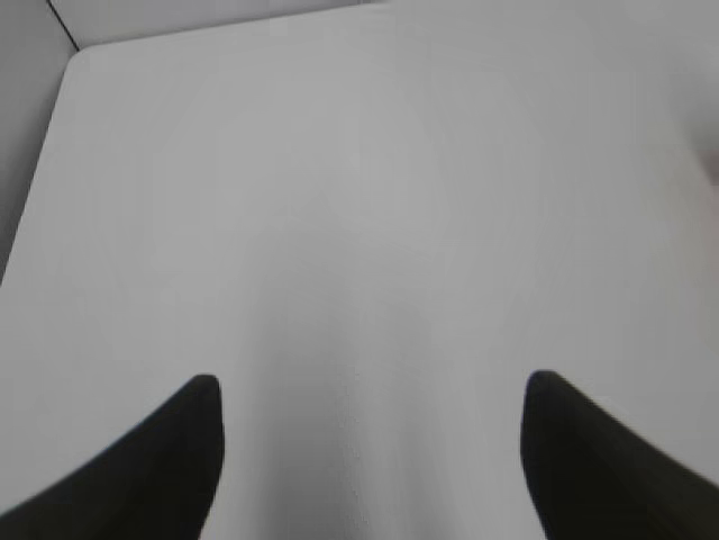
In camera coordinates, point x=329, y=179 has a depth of 19.1 in.
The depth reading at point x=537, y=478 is 4.4 in.
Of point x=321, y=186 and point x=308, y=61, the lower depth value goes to point x=321, y=186.
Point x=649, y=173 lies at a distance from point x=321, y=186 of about 10.7 in.
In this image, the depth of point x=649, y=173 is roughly 18.0 in.
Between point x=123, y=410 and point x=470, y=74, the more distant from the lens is point x=470, y=74.
